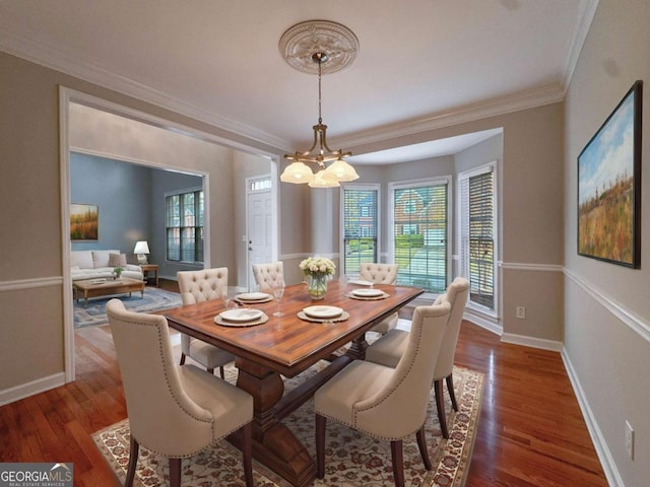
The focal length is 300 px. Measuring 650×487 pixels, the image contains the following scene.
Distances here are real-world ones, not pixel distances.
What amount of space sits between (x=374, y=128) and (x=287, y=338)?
136 inches

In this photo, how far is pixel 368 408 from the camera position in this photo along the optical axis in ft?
4.46

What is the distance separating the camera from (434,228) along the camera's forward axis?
15.8ft

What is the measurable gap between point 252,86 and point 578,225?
10.2 feet

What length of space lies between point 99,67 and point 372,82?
8.03ft

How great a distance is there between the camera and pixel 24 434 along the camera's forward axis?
185 centimetres

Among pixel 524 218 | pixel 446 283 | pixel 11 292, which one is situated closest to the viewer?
pixel 11 292

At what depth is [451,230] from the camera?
4621 millimetres

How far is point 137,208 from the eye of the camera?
856cm

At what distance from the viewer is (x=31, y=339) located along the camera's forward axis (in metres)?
2.35

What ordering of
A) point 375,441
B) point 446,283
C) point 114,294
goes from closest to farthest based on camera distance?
point 375,441
point 446,283
point 114,294

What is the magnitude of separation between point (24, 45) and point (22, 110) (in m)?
0.48

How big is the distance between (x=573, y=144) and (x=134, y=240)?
964cm

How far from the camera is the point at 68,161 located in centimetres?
253

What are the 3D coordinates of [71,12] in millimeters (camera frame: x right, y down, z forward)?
(-1695, -1546, 1986)

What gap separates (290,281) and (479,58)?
374cm

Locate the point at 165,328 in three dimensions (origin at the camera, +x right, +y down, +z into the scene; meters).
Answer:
(-0.62, 0.33, 1.16)

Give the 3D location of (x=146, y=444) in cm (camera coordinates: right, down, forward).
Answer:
(-77, 87, 128)

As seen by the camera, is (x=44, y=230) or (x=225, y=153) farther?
(x=225, y=153)

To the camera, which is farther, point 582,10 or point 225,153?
point 225,153

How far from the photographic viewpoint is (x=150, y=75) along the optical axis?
274 centimetres

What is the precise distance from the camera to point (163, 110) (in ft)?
10.3

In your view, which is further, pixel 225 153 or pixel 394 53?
pixel 225 153
